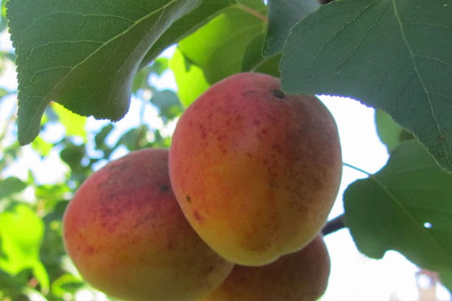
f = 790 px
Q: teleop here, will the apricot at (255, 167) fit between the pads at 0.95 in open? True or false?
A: false
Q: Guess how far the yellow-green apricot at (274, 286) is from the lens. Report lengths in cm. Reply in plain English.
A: The camera sees the yellow-green apricot at (274, 286) at a depth of 24.3 cm.
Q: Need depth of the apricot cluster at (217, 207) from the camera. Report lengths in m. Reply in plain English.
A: From the lens, the apricot cluster at (217, 207) is about 0.199 m away.
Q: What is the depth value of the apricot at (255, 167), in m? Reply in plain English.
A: The apricot at (255, 167) is at a depth of 0.194 m.
